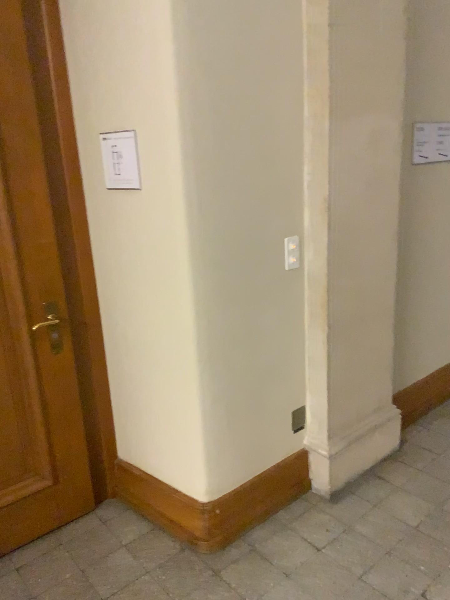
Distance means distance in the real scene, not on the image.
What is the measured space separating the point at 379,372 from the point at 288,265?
832 mm

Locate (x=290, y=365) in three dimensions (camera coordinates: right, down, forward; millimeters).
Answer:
(313, 339, 2332)

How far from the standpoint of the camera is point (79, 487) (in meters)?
2.37

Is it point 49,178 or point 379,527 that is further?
point 379,527

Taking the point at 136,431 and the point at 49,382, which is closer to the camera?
the point at 49,382

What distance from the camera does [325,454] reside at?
93.6 inches

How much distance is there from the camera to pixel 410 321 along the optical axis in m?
2.85

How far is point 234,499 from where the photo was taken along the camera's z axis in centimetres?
220

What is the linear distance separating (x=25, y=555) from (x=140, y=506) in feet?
1.73

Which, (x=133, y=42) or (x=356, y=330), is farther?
(x=356, y=330)

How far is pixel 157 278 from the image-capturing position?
1.95m

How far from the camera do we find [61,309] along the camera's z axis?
2.16 metres

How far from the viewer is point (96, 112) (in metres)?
1.96

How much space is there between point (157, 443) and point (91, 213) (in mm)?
1054

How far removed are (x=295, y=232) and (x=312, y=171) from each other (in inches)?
10.6

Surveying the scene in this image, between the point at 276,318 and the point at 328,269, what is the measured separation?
1.02ft

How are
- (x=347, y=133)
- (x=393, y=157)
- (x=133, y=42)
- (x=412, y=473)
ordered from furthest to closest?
1. (x=412, y=473)
2. (x=393, y=157)
3. (x=347, y=133)
4. (x=133, y=42)

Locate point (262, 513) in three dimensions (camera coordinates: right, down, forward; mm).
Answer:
(178, 1015, 2295)

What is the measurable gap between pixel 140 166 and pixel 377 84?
1.12 metres

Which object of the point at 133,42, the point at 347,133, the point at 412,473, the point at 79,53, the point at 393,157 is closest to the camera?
the point at 133,42

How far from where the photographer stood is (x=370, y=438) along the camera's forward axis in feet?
8.49

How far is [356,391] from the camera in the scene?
8.17ft

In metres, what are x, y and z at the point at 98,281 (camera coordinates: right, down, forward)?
(-0.56, -0.05, 2.21)
